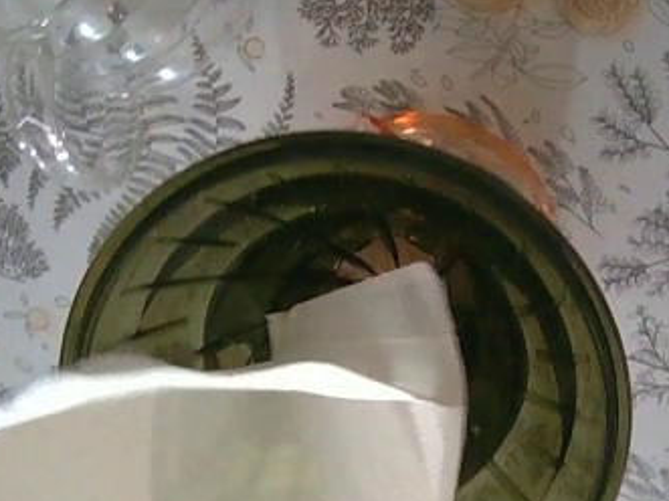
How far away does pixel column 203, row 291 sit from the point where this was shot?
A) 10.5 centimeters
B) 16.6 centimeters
B
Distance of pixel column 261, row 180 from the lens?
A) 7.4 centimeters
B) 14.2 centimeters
B
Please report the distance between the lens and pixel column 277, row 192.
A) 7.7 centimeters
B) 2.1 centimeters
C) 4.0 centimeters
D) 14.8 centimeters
D
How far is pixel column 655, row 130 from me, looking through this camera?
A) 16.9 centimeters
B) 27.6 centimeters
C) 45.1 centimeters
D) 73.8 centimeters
B
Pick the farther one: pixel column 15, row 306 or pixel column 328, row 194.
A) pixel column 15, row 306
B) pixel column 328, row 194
A
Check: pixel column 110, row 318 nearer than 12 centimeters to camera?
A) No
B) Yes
A
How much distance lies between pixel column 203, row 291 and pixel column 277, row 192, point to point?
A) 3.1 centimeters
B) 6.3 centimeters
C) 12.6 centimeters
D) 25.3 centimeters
A
